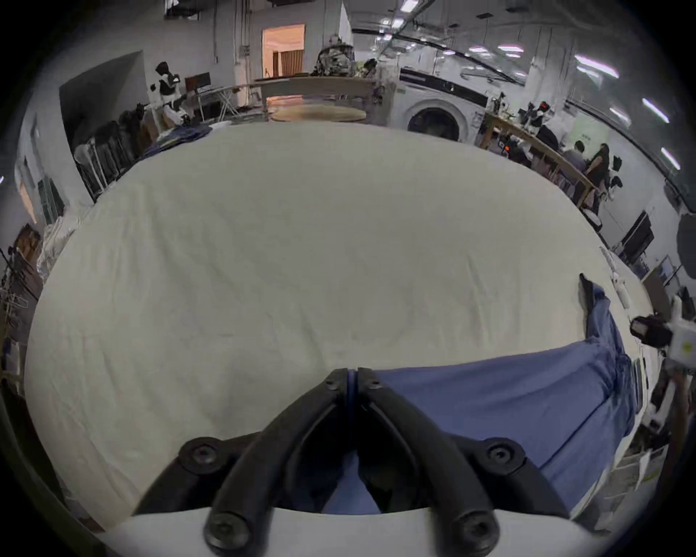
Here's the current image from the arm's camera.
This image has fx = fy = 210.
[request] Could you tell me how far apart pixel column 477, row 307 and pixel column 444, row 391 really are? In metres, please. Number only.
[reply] 0.123
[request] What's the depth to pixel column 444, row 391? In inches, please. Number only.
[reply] 5.4
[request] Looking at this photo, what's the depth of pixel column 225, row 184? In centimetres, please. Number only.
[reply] 31.0
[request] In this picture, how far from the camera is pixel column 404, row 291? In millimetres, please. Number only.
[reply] 220
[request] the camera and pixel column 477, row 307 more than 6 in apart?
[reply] Yes.
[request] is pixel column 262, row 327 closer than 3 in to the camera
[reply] No.
